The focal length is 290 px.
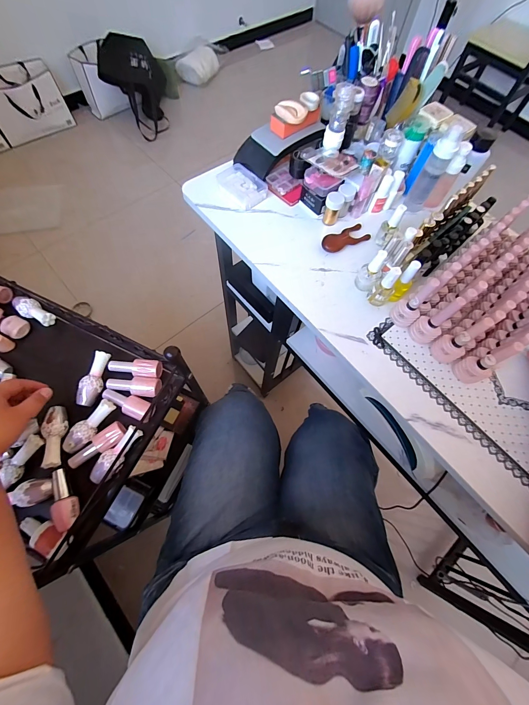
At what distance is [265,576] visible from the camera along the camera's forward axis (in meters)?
0.30

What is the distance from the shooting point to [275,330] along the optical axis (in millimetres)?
667

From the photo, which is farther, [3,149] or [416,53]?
[3,149]

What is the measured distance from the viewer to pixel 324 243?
50.3cm

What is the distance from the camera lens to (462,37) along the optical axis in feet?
5.90

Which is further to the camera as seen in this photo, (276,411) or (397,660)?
(276,411)

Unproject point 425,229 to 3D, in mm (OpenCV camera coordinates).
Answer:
(243, -186, 438)

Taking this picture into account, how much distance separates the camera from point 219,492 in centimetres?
50.9

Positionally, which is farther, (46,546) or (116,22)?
(116,22)

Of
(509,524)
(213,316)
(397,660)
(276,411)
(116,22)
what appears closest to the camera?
(397,660)

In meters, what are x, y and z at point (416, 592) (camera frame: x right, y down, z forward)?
(0.485, 0.764, 0.925)

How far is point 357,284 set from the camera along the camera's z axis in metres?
0.48

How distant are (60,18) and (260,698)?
8.851 feet

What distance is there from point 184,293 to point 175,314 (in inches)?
3.84

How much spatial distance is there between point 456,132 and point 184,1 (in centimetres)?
245.3

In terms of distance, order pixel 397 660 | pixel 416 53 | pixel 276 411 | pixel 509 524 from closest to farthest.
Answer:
pixel 397 660
pixel 509 524
pixel 416 53
pixel 276 411

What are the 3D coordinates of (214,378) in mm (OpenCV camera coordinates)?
(-229, 118, 1320)

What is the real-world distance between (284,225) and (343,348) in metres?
0.26

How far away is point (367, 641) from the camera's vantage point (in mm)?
211

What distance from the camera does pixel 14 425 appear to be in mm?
369

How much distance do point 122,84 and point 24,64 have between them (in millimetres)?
491

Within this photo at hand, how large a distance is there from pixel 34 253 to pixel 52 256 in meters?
0.09

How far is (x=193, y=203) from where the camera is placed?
53.6 cm
